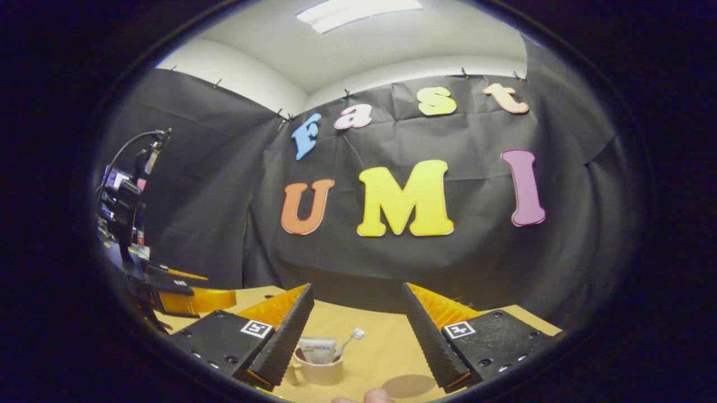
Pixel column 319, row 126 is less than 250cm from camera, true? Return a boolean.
true
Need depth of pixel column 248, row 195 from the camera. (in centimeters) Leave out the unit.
115.4
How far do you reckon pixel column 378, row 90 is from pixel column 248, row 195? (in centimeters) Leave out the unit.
128.6
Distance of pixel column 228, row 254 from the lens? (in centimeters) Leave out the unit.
88.5
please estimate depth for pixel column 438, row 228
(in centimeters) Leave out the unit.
56.1
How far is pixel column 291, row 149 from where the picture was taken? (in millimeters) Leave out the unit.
1259
